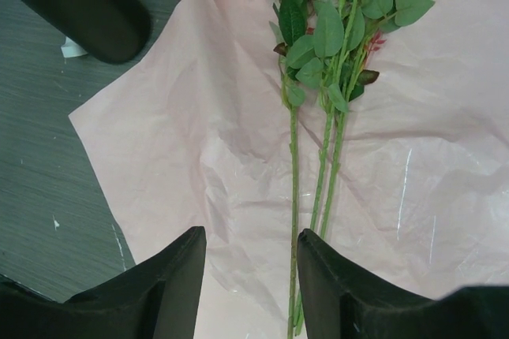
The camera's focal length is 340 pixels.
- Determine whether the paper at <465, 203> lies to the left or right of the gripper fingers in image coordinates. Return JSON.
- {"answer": "right"}
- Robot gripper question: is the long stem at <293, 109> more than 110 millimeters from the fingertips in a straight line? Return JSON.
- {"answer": true}
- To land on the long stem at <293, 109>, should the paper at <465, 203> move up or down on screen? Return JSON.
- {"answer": "up"}
